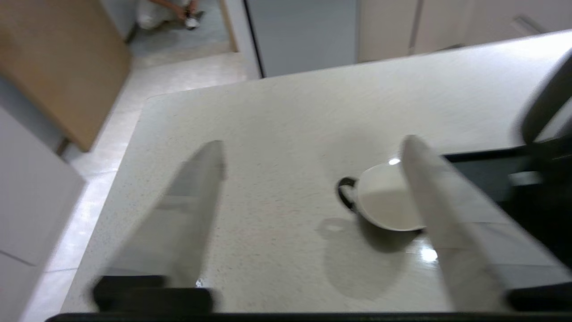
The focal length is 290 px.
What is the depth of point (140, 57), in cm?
264.5
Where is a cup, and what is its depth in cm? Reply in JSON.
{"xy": [384, 201], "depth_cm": 34.8}
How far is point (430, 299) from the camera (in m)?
0.34
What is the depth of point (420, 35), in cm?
174.5
